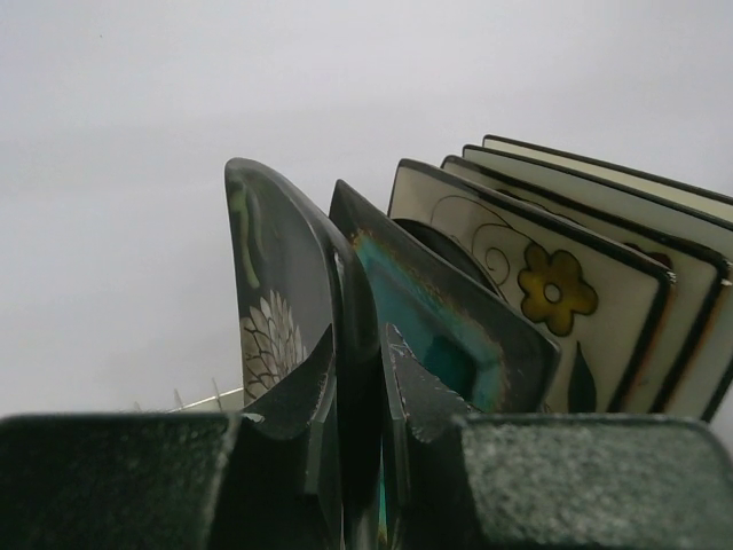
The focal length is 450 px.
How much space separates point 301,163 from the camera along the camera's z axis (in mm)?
431

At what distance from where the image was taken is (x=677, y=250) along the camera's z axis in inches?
7.68

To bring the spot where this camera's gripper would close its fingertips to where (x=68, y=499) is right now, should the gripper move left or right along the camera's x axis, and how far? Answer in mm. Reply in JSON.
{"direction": "left", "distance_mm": 19}

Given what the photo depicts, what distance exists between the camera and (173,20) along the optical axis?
1.159 feet

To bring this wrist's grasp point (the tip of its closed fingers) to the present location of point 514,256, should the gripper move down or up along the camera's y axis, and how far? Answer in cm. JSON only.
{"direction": "up", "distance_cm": 3.1}

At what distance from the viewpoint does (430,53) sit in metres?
0.413

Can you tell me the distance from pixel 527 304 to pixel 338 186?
5.82 inches

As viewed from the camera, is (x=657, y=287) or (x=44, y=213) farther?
(x=44, y=213)

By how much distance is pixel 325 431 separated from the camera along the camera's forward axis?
0.064 metres

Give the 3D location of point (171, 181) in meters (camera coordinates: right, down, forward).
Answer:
(-0.181, -0.092, 0.409)

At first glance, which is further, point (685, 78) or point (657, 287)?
point (685, 78)

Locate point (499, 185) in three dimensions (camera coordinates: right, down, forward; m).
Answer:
(0.085, -0.063, 0.289)

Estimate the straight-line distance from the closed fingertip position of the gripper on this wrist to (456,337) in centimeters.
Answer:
8.2

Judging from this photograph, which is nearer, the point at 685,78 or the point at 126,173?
the point at 126,173

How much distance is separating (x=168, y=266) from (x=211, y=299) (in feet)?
0.176

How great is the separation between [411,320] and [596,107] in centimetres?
37.8

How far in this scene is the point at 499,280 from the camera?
255 millimetres

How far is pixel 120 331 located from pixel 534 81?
491 millimetres

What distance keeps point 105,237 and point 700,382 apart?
45.9cm

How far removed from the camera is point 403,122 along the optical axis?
43.7cm

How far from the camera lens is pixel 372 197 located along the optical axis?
46.6 centimetres

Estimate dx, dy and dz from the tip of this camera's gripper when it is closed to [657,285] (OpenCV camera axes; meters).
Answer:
(0.114, -0.016, 0.024)

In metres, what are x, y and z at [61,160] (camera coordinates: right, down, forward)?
(-0.262, -0.103, 0.379)

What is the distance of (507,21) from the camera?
1.366 ft

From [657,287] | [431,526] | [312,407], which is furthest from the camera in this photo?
[657,287]

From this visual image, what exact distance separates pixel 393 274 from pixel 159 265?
279mm

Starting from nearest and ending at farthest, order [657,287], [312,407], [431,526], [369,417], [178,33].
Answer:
1. [431,526]
2. [312,407]
3. [369,417]
4. [657,287]
5. [178,33]
